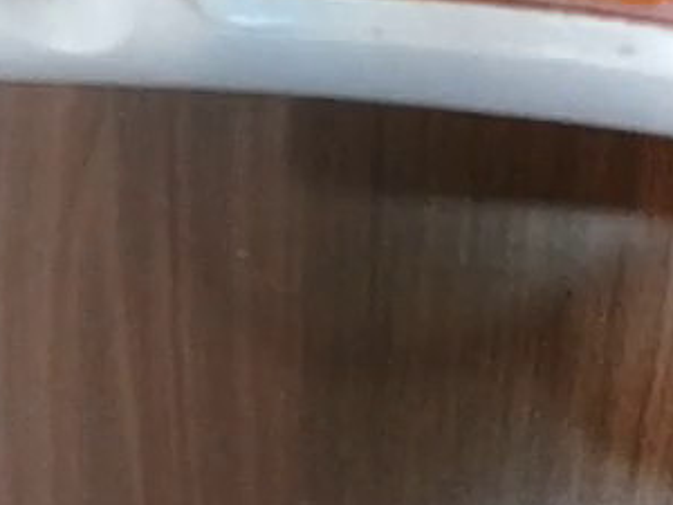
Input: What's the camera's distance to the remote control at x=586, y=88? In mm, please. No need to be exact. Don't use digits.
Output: sixty-four millimetres
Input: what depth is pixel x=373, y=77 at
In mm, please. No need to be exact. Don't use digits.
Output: sixty-nine millimetres
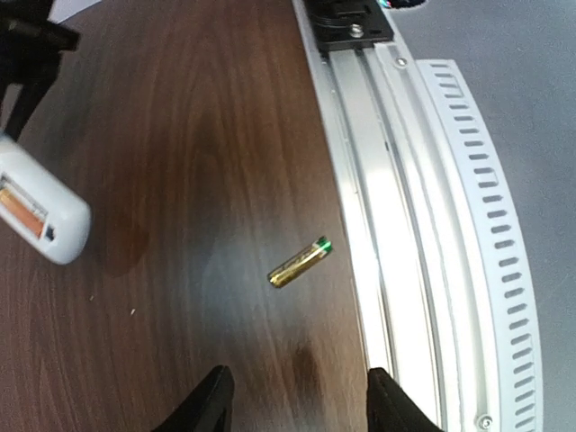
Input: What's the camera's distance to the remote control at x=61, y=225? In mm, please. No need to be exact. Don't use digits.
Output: one hundred thirty-six millimetres
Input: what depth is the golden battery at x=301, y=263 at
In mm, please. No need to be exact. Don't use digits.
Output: one hundred eighty-eight millimetres
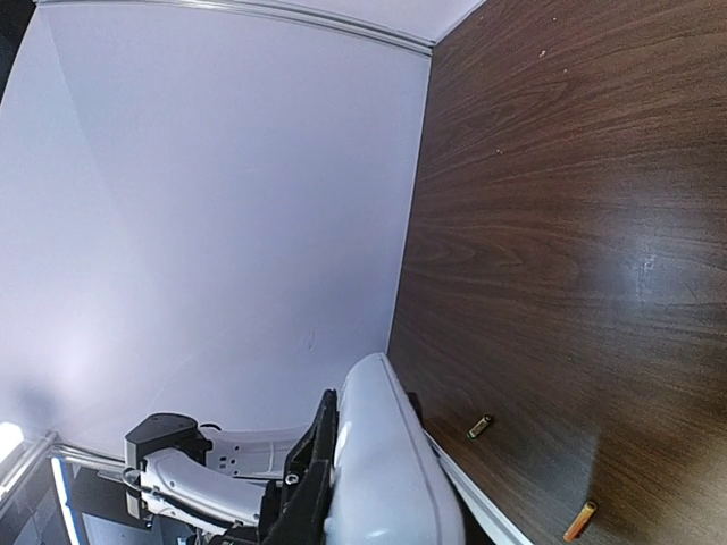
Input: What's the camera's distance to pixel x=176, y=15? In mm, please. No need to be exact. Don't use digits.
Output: six hundred twenty millimetres
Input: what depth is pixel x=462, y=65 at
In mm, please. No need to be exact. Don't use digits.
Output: five hundred seventy-nine millimetres
